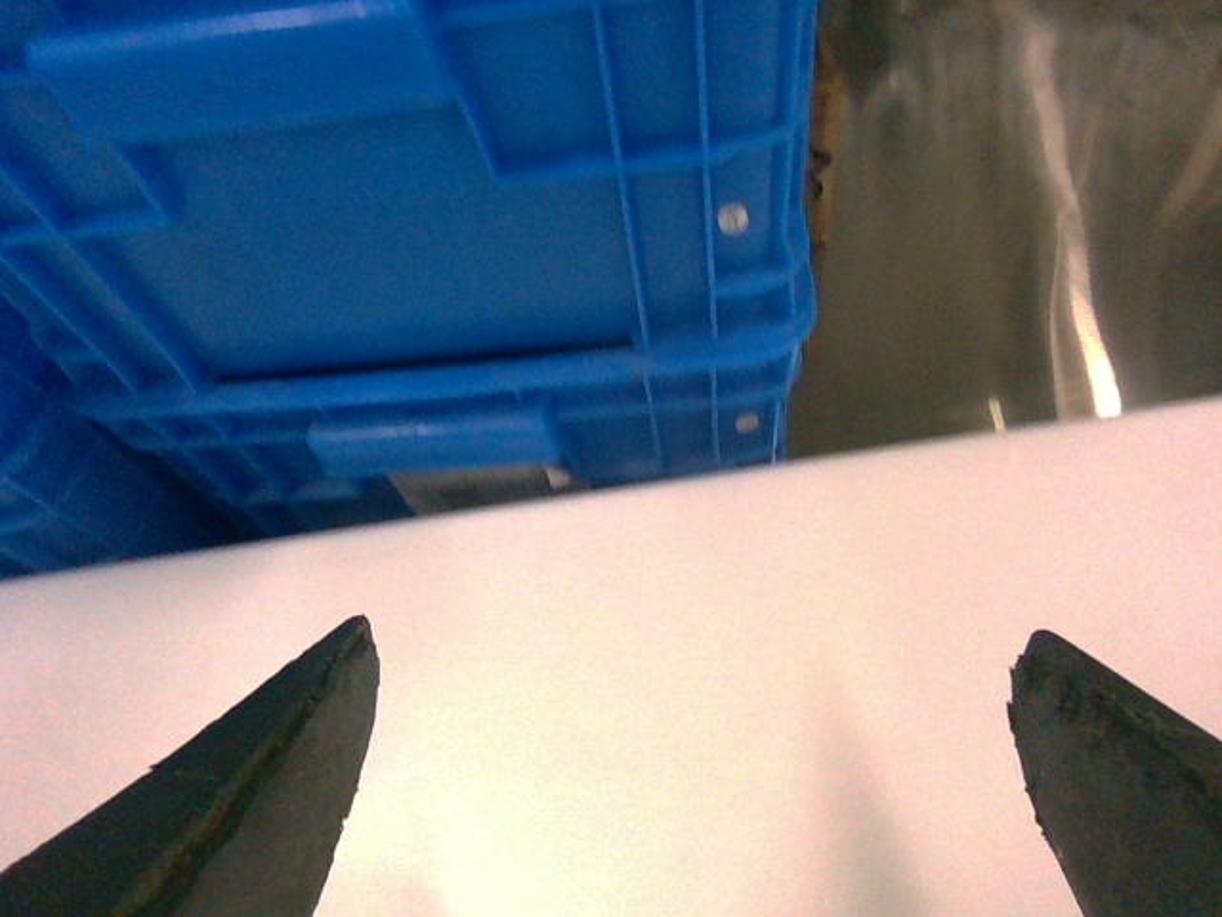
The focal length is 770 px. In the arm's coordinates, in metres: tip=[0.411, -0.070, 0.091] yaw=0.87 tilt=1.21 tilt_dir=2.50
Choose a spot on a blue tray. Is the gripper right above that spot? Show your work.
Blue tray: pixel (422, 213)
Going straight down, the gripper lands at: (736, 907)
Error right in the image ≈ -0.085 m
Error up in the image ≈ 0.177 m
Image right, in the arm's axes = (cos(yaw), sin(yaw)) = (cos(0.87), sin(0.87)) = (0.645, 0.764)
Image up, in the arm's axes = (-sin(yaw), cos(yaw)) = (-0.764, 0.645)
Move = error right × image right + error up × image up = -0.085 × (0.645, 0.764) + 0.177 × (-0.764, 0.645) = (-0.190, 0.049) m
New position = tip + move = (0.411, -0.070) + (-0.190, 0.049) = (0.221, -0.021) m
Distance to move = √((-0.190)² + 0.049²) = 0.196 m
Lined up (within 0.02 m)? 0.196 ≥ 0.02, so no
